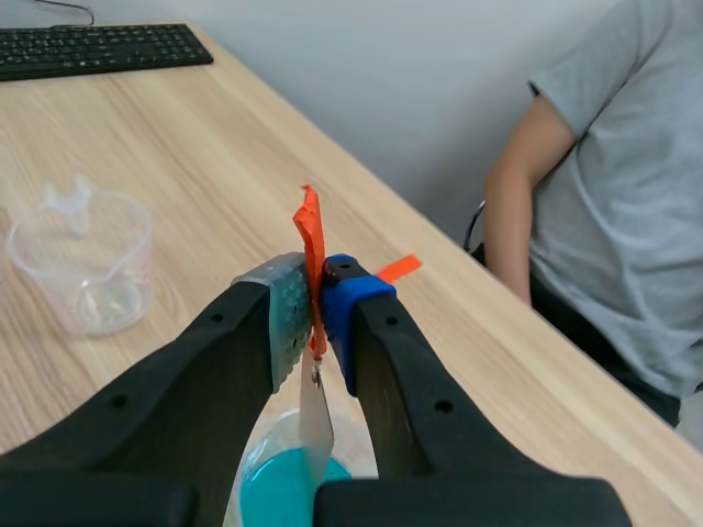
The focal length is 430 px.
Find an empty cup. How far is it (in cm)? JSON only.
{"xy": [82, 261], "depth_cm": 39.1}
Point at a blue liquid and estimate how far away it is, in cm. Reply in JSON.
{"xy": [288, 492], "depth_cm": 27.7}
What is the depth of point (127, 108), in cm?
56.9
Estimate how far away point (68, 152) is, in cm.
48.7
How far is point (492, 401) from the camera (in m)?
0.390
